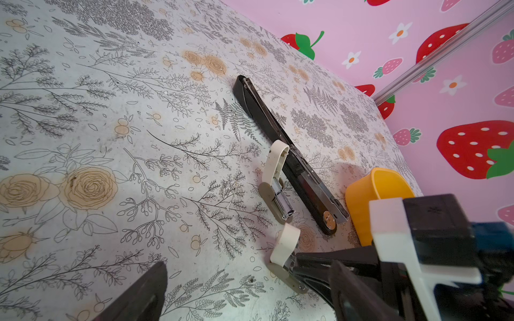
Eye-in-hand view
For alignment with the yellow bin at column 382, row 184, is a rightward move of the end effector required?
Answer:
yes
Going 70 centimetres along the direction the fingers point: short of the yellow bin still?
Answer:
no
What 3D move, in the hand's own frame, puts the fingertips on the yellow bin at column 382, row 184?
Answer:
right 29.6 centimetres, down 11.8 centimetres and forward 27.1 centimetres
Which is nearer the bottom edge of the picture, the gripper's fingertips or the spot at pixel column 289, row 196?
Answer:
the gripper's fingertips
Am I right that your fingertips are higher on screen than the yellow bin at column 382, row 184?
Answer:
no
